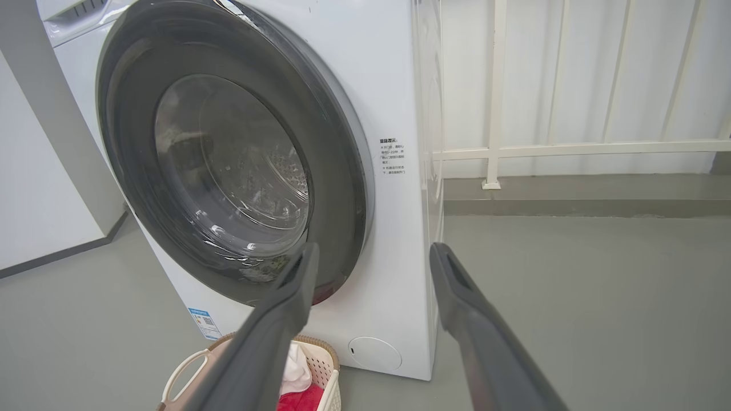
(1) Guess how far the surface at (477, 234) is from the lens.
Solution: Maybe 35.5in.
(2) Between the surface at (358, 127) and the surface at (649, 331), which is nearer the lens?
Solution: The surface at (358, 127) is the nearer one.
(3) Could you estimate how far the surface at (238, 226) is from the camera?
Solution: Roughly 20.3in from the viewpoint.
